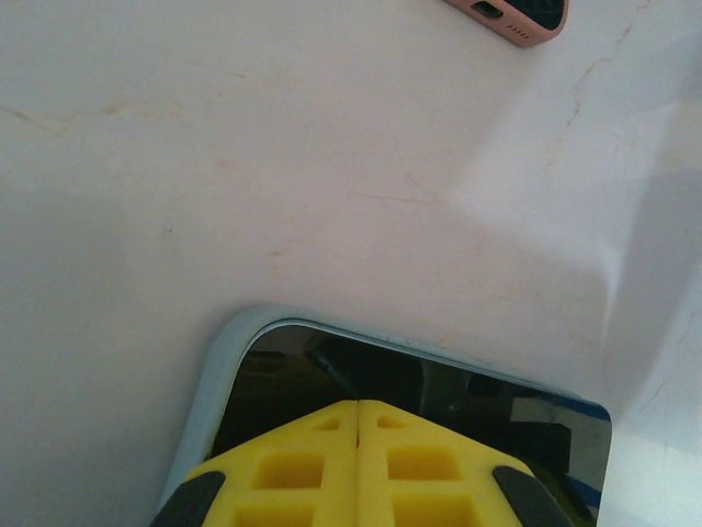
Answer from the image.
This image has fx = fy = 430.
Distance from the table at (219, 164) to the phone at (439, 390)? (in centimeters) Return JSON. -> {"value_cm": 8.0}
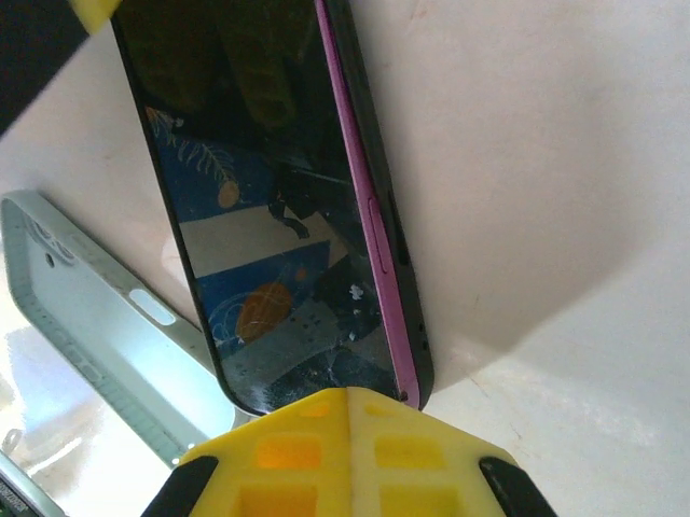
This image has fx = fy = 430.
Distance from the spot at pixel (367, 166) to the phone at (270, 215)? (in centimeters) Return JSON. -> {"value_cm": 2.8}
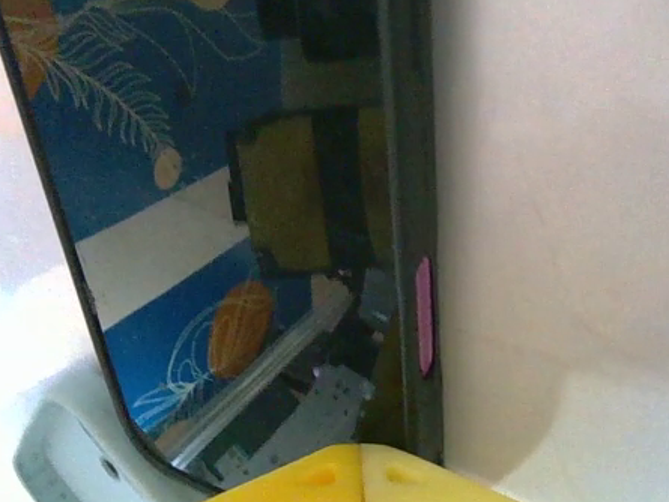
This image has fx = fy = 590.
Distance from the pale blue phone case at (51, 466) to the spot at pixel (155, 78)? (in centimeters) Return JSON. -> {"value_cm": 12.9}
